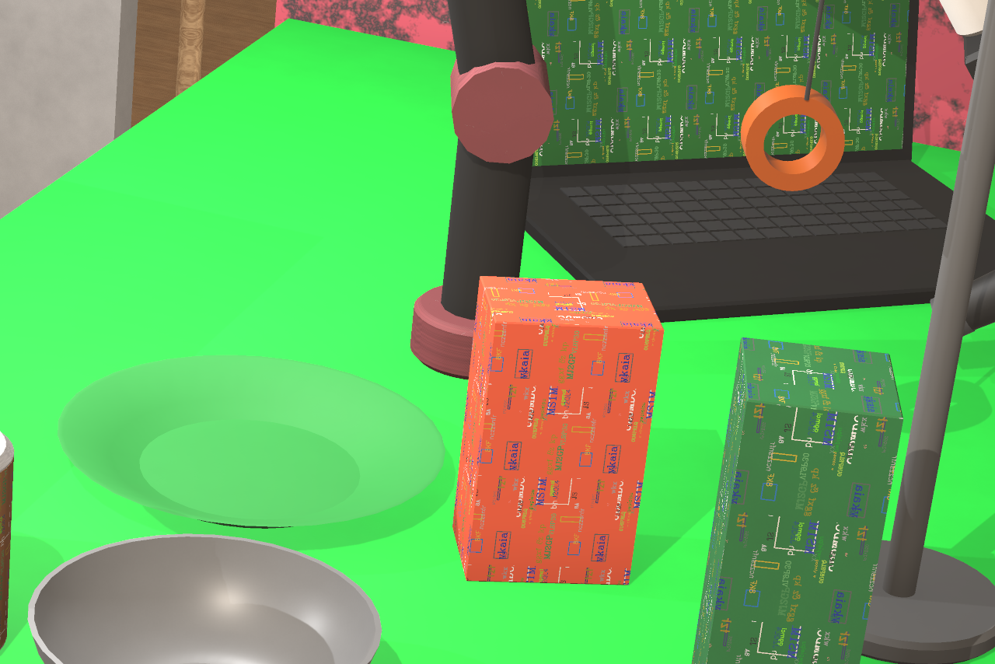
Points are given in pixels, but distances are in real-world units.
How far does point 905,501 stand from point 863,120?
2.329 feet

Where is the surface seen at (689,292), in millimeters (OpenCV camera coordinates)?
(129, -26, 1885)

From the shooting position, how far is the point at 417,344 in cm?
175.9

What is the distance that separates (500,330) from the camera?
1.452 m

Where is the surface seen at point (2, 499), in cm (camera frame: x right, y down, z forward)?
(-23.7, 8.0, 135.1)

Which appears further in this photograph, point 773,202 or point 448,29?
point 448,29

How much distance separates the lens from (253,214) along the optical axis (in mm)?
1966

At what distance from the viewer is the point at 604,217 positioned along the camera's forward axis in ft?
6.545

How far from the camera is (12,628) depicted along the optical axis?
4.646 feet

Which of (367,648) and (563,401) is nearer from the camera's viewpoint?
(367,648)

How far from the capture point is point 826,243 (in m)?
1.996

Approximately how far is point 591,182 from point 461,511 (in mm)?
571

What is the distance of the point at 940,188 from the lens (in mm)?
2127

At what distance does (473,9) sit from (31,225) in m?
0.401

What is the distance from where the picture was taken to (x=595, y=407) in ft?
4.849

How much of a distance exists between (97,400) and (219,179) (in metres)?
0.429

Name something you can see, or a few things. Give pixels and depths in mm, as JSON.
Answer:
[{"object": "box", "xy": [556, 430], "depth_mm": 1480}]

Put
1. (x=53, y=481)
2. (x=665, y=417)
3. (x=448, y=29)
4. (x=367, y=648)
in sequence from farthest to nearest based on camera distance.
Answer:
(x=448, y=29) → (x=665, y=417) → (x=53, y=481) → (x=367, y=648)
